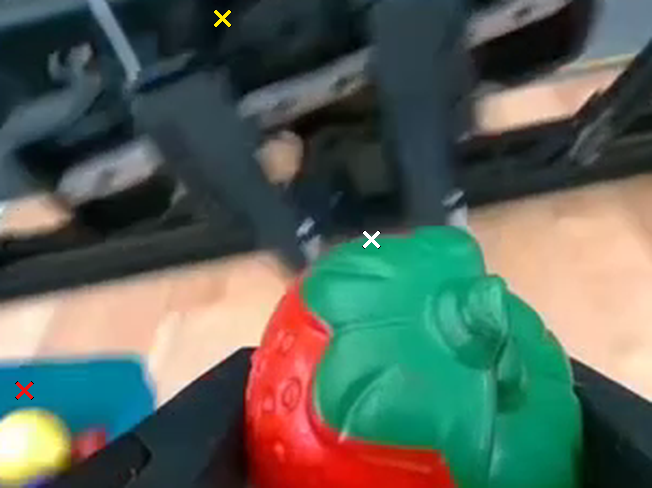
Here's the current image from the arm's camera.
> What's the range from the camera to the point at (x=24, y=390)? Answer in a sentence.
Along the camera's viewing axis, the point at (x=24, y=390) is 381 millimeters out.
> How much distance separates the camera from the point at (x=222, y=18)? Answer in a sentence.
From the viewpoint of this photo, the point at (x=222, y=18) is 214 millimeters away.
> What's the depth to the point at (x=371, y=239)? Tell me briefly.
The scene depth at the point at (x=371, y=239) is 91 millimeters.
